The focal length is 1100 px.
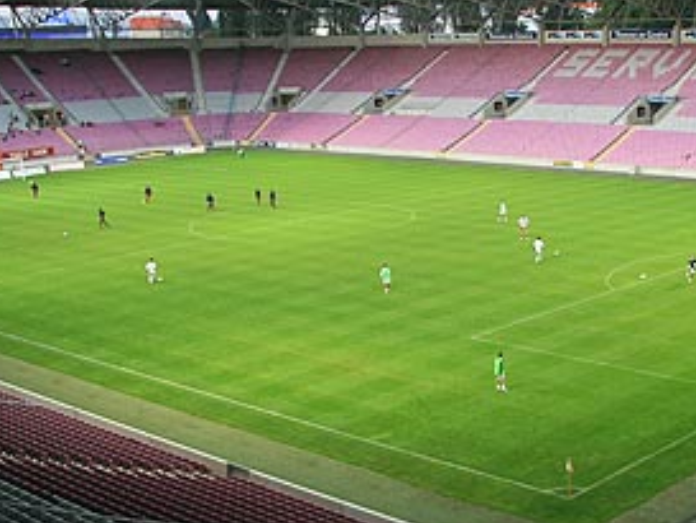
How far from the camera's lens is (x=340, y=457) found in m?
25.6

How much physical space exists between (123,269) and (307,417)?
20181 millimetres

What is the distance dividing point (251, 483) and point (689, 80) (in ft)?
202

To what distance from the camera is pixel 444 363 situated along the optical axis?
31.4m

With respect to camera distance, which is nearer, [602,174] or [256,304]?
[256,304]

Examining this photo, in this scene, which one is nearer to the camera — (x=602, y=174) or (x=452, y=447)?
(x=452, y=447)

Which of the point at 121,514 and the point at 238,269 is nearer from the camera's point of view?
the point at 121,514

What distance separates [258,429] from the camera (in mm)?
27760

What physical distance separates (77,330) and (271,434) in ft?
40.8

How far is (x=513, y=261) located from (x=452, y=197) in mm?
17758

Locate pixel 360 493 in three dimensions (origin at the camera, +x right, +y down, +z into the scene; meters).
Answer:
(0.26, 4.99, 23.58)

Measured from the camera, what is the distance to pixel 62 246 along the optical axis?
5174cm

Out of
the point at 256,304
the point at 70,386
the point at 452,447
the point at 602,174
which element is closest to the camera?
the point at 452,447

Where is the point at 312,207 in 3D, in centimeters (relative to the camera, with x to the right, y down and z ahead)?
(-181, -279, 5949)

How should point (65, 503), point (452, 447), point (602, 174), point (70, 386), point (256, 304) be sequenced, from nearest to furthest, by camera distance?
point (65, 503), point (452, 447), point (70, 386), point (256, 304), point (602, 174)

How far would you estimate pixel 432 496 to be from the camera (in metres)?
23.2

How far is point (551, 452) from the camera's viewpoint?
24797 millimetres

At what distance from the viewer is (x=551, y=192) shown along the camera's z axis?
203 feet

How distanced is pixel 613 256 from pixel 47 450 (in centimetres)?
2698

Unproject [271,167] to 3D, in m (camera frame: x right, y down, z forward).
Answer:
(-5.14, -6.44, 78.35)

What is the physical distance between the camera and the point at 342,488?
942 inches

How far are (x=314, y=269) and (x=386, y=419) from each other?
687 inches

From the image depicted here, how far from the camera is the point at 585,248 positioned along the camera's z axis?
4562 centimetres
